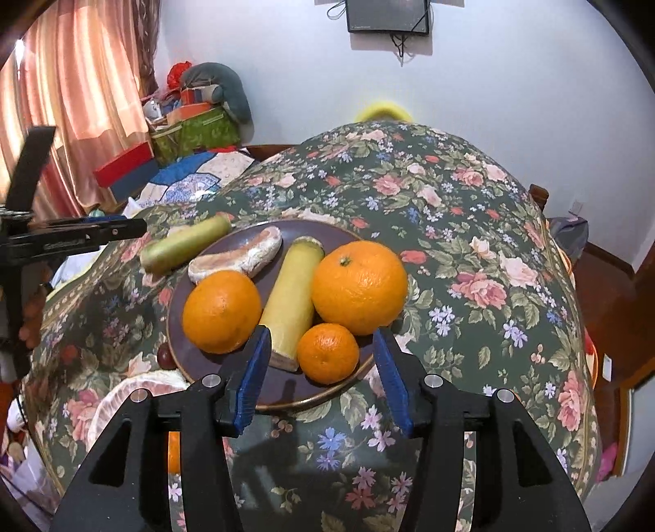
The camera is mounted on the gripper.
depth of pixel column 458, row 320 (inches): 7.1
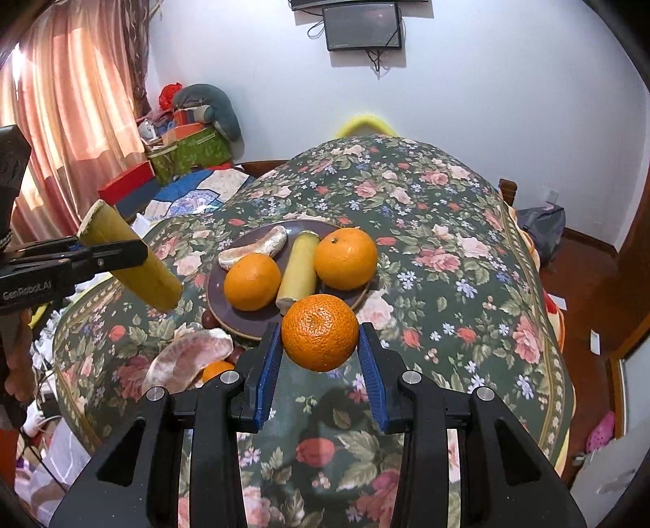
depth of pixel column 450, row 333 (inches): 8.8
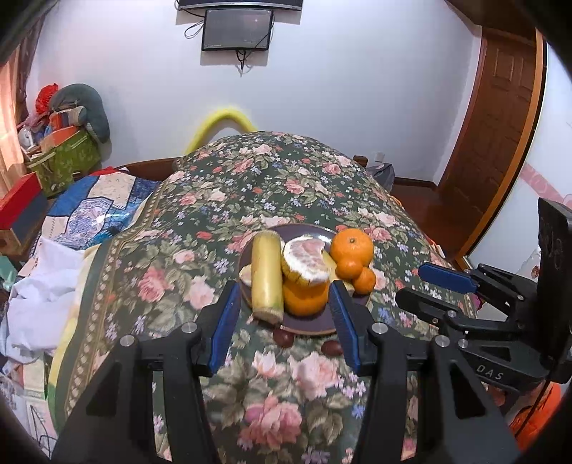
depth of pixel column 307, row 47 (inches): 40.1
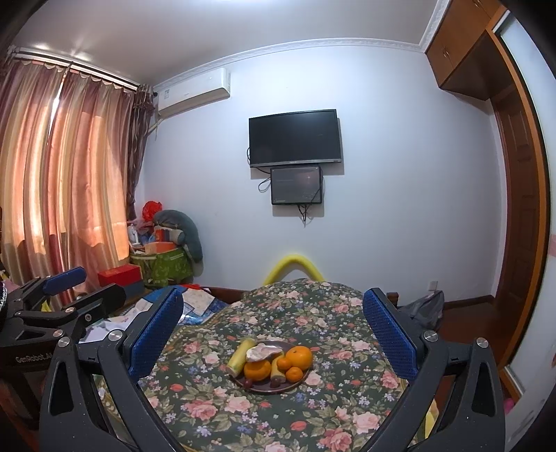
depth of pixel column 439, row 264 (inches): 55.6
